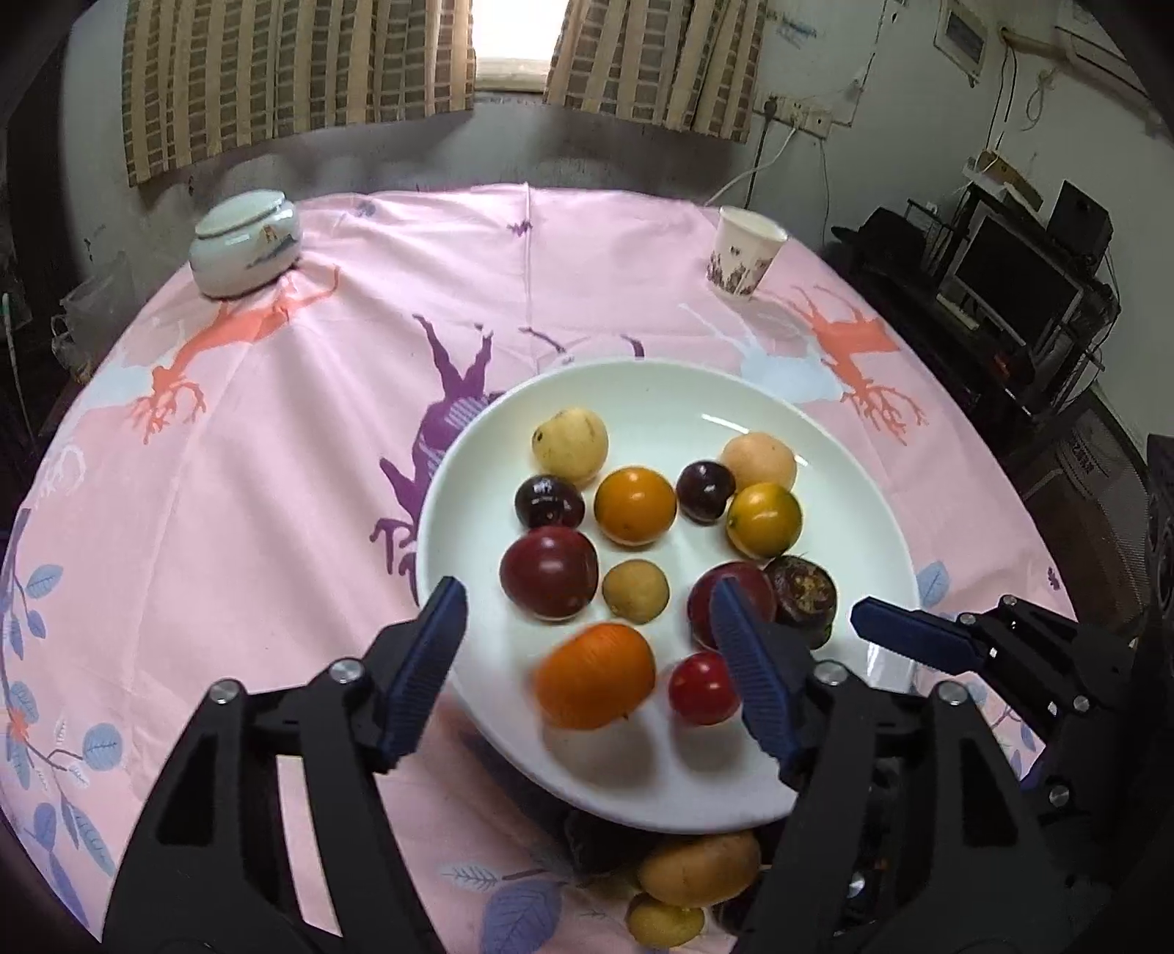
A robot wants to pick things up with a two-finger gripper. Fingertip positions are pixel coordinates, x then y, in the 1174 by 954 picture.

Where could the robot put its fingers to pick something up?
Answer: [[572, 501], [687, 545]]

